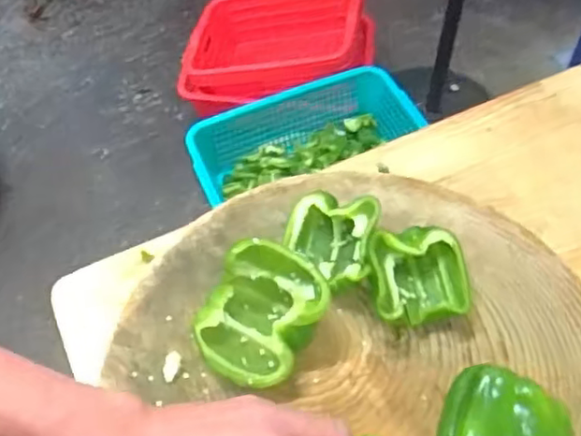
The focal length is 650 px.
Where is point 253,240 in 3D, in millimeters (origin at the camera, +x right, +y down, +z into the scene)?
(-29, 18, 502)

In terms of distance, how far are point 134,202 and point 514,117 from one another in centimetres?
116.1

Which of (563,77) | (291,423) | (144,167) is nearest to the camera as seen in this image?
(291,423)

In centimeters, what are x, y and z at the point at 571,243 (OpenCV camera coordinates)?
(32.6, 3.0, 74.9)

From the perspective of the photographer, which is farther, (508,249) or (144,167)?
(144,167)

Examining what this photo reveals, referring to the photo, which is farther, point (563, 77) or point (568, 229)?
point (563, 77)

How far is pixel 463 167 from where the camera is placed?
32.02 inches

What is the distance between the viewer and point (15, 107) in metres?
2.071

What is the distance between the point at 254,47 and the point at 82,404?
163.8 centimetres

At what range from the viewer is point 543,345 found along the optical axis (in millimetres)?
519

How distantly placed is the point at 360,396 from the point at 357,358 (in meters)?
0.031

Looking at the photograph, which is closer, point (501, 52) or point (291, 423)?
point (291, 423)

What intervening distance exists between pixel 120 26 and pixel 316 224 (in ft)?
6.036

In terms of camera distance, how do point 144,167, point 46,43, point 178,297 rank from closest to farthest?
point 178,297
point 144,167
point 46,43

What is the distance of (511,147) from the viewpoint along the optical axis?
32.72 inches

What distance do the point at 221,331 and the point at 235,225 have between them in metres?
0.115

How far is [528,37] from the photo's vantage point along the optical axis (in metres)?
1.936

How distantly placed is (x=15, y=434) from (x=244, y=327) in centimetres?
21.0

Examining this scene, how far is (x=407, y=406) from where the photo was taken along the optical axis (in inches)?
19.85

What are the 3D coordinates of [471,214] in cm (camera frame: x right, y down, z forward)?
(16.3, -0.3, 58.4)

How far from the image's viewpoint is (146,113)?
194.5 centimetres

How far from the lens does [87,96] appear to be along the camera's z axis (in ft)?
6.637

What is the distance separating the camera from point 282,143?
124.7 cm
